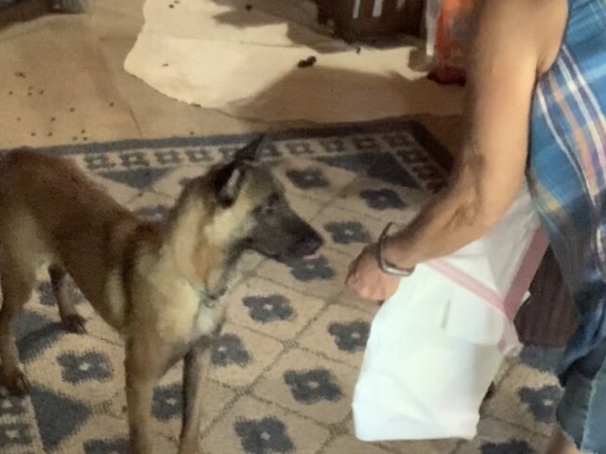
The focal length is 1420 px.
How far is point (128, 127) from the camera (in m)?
3.777
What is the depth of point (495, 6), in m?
1.807
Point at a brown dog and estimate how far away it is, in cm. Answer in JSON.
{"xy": [138, 272], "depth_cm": 238.3}
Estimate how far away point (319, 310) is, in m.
3.056
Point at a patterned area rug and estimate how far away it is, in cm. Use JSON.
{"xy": [248, 398], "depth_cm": 280.4}
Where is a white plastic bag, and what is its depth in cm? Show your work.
Pixel: (446, 335)
Edges: (376, 439), (533, 209)
Size in the image = sqrt((533 - 376)^2 + (439 - 209)^2) = 278 px
True size: about 47.9 cm
Distance = focal length * true size / size in the image = 1420 * 47.9 / 278 = 244.7 cm
